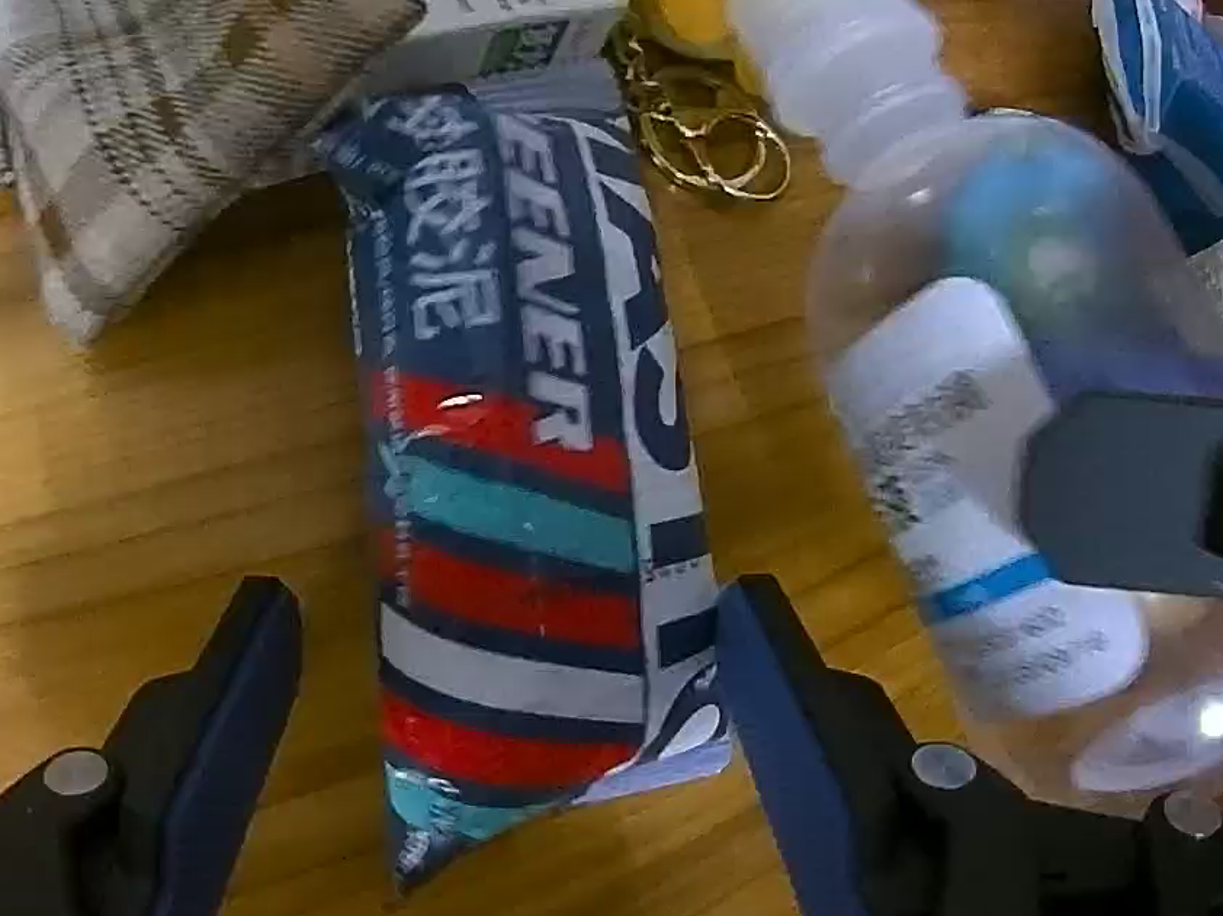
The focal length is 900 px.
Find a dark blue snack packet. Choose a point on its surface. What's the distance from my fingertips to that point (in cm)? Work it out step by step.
Where the fingertips would meet: at (501, 601), depth ≈ 13.1 cm
Dark blue snack packet: at (536, 494), depth ≈ 10.5 cm
Ahead = object depth - fingertip depth = 10.5 - 13.1 = -2.6 cm
Right of the fingertips ≈ 0.4 cm
Down from the fingertips ≈ -2.0 cm
Total distance = √(ahead² + right² + down²) = √((-2.6)² + 0.4² + (-2.0)²) = 3.3 cm
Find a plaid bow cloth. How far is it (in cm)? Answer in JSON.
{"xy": [83, 9], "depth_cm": 11.6}
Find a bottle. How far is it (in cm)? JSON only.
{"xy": [995, 264], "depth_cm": 9.5}
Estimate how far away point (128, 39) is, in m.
0.115
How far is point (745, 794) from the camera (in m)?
0.134
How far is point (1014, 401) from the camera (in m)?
0.090
